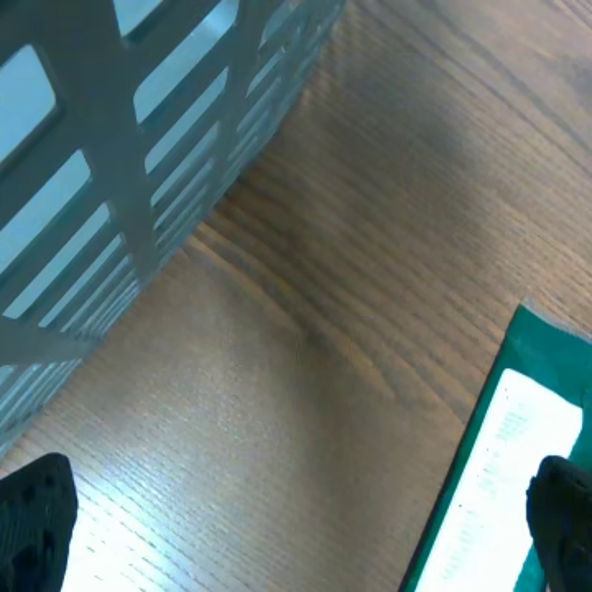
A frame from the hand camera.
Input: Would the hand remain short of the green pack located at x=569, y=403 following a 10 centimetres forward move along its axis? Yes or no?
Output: yes
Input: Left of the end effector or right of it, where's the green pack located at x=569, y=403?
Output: right
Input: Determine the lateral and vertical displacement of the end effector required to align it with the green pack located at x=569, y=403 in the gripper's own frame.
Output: 15.6 centimetres right, 11.7 centimetres down
